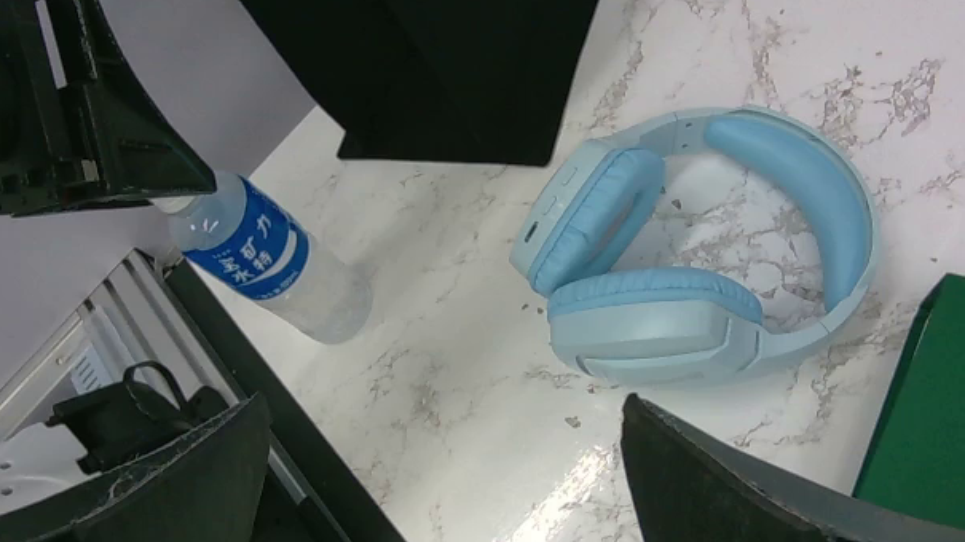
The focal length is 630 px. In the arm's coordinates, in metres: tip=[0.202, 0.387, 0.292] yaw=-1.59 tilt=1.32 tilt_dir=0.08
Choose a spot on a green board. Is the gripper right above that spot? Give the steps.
Green board: pixel (913, 471)
Going straight down, the gripper lands at: (618, 538)
Offset right in the picture ≈ 0.149 m
Offset up in the picture ≈ 0.017 m
Picture right, in the arm's axes = (cos(yaw), sin(yaw)) = (cos(-1.59), sin(-1.59)) = (-0.019, -1.000)
Picture up, in the arm's axes = (-sin(yaw), cos(yaw)) = (1.000, -0.019)
Move = offset right × picture right + offset up × picture up = 0.149 × (-0.019, -1.000) + 0.017 × (1.000, -0.019) = (0.014, -0.149) m
New position = tip + move = (0.202, 0.387) + (0.014, -0.149) = (0.216, 0.238) m
Distance to move = √(0.014² + (-0.149)²) = 0.150 m
Lined up (within 0.02 m)? 0.150 ≥ 0.02, so no
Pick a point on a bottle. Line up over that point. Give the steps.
Bottle: pixel (233, 231)
Going straight down, the gripper lands at: (618, 538)
Offset right in the picture ≈ -0.183 m
Offset up in the picture ≈ 0.169 m
Picture right, in the arm's axes = (cos(yaw), sin(yaw)) = (cos(-1.59), sin(-1.59)) = (-0.019, -1.000)
Picture up, in the arm's axes = (-sin(yaw), cos(yaw)) = (1.000, -0.019)
Move = offset right × picture right + offset up × picture up = -0.183 × (-0.019, -1.000) + 0.169 × (1.000, -0.019) = (0.172, 0.180) m
New position = tip + move = (0.202, 0.387) + (0.172, 0.180) = (0.374, 0.567) m
Distance to move = √(0.172² + 0.180²) = 0.249 m
Lined up already (within 0.02 m)? 0.249 ≥ 0.02, so no
